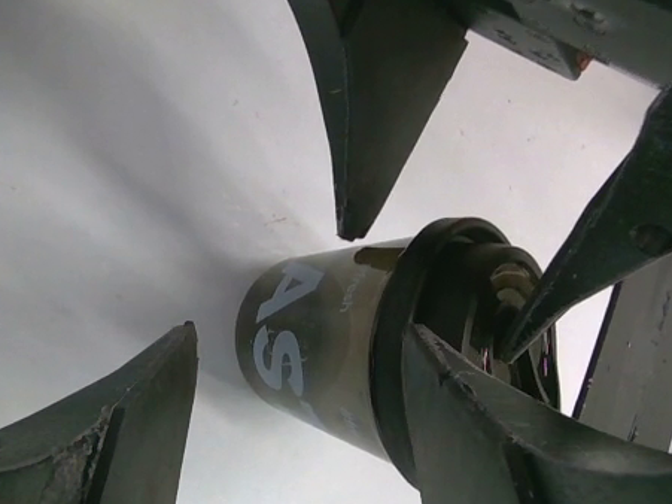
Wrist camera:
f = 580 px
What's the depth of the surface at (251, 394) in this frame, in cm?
25.3 cm.
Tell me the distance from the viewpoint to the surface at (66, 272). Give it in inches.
8.3 in.
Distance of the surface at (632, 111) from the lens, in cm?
47.4 cm.
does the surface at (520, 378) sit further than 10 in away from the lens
No.
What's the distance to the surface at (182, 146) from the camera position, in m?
0.244 m.
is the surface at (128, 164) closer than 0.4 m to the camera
Yes.
